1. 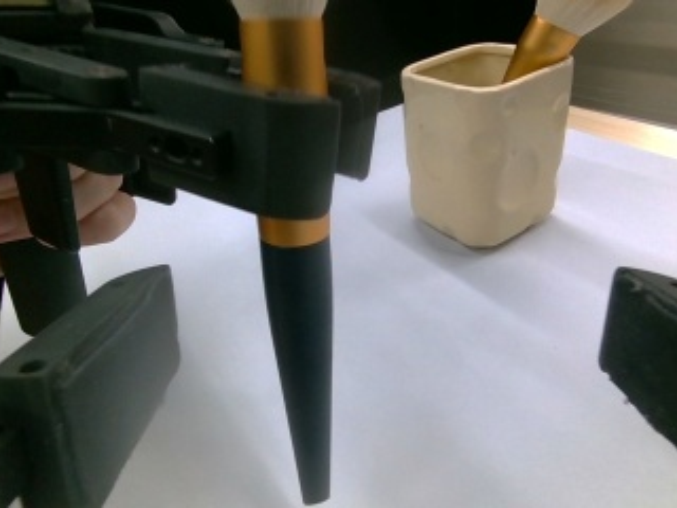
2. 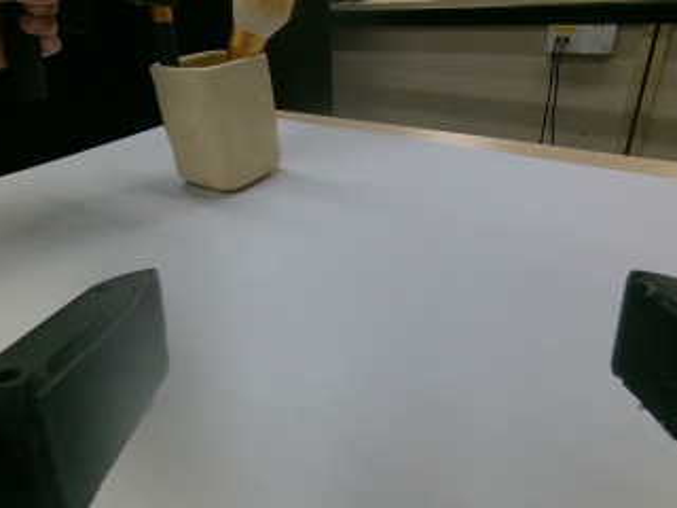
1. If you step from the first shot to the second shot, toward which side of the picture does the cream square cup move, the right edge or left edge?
left edge
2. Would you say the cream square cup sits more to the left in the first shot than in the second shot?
no
